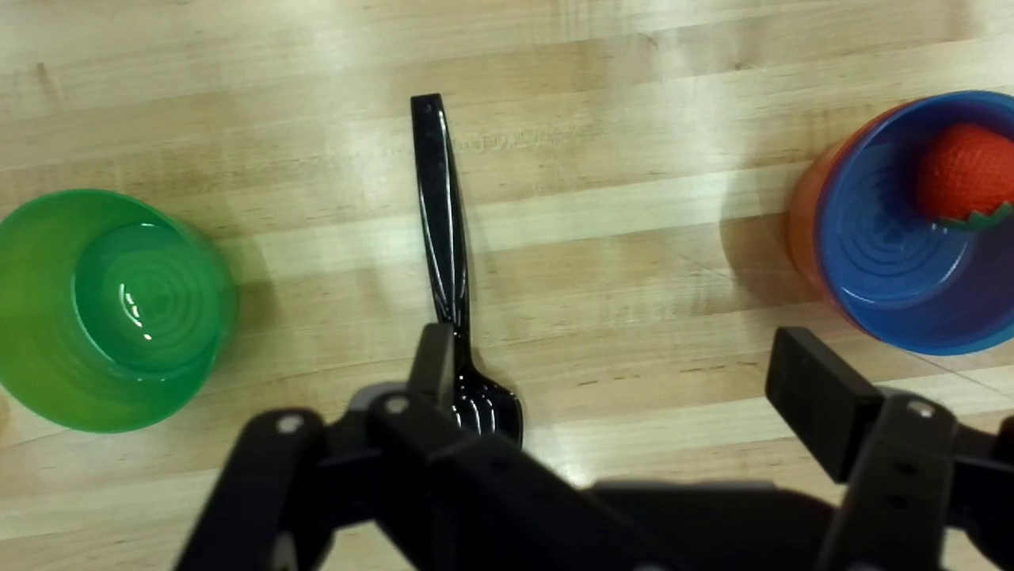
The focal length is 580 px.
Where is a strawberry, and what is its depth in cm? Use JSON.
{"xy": [962, 173], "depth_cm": 26.7}
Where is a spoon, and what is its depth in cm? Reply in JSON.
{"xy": [451, 262], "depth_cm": 31.1}
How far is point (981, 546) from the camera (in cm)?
11.3
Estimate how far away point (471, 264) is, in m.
0.325
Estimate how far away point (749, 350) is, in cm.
33.5
